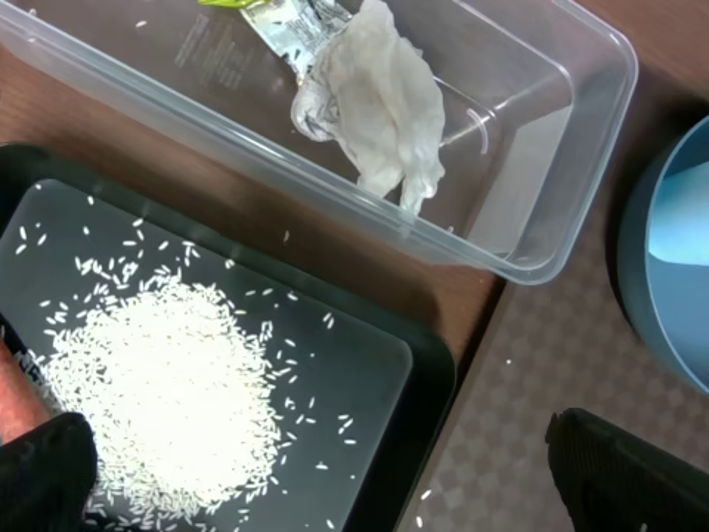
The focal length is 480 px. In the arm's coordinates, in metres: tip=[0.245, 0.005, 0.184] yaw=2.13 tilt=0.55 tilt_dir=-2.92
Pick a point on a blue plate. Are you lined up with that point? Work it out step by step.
Blue plate: pixel (690, 325)
Going straight down, the gripper lands at: (251, 341)
Offset right in the picture ≈ 0.307 m
Offset up in the picture ≈ 0.010 m
Picture right, in the arm's axes = (cos(yaw), sin(yaw)) = (cos(2.13), sin(2.13)) = (-0.531, 0.848)
Picture up, in the arm's axes = (-sin(yaw), cos(yaw)) = (-0.848, -0.531)
Move = offset right × picture right + offset up × picture up = 0.307 × (-0.531, 0.848) + 0.010 × (-0.848, -0.531) = (-0.171, 0.255) m
Target = tip + move = (0.245, 0.005) + (-0.171, 0.255) = (0.074, 0.260) m
Length of the move = √((-0.171)² + 0.255²) = 0.307 m
Lined up (within 0.02 m)? 0.307 ≥ 0.02, so no
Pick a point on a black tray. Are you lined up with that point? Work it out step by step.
Black tray: pixel (378, 376)
Going straight down, the gripper lands at: (251, 341)
Offset right in the picture ≈ 0.079 m
Offset up in the picture ≈ -0.021 m
Picture right, in the arm's axes = (cos(yaw), sin(yaw)) = (cos(2.13), sin(2.13)) = (-0.531, 0.848)
Picture up, in the arm's axes = (-sin(yaw), cos(yaw)) = (-0.848, -0.531)
Move = offset right × picture right + offset up × picture up = 0.079 × (-0.531, 0.848) + (-0.021) × (-0.848, -0.531) = (-0.024, 0.078) m
Target = tip + move = (0.245, 0.005) + (-0.024, 0.078) = (0.221, 0.083) m
Length of the move = √((-0.024)² + 0.078²) = 0.082 m
Lined up (within 0.02 m)? 0.082 ≥ 0.02, so no
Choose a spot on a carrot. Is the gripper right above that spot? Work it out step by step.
Carrot: pixel (14, 404)
Going straight down, the gripper lands at: (251, 341)
Offset right in the picture ≈ -0.121 m
Offset up in the picture ≈ -0.029 m
Picture right, in the arm's axes = (cos(yaw), sin(yaw)) = (cos(2.13), sin(2.13)) = (-0.531, 0.848)
Picture up, in the arm's axes = (-sin(yaw), cos(yaw)) = (-0.848, -0.531)
Move = offset right × picture right + offset up × picture up = -0.121 × (-0.531, 0.848) + (-0.029) × (-0.848, -0.531) = (0.089, -0.087) m
Target = tip + move = (0.245, 0.005) + (0.089, -0.087) = (0.334, -0.082) m
Length of the move = √(0.089² + (-0.087)²) = 0.124 m
Lined up (within 0.02 m)? 0.124 ≥ 0.02, so no
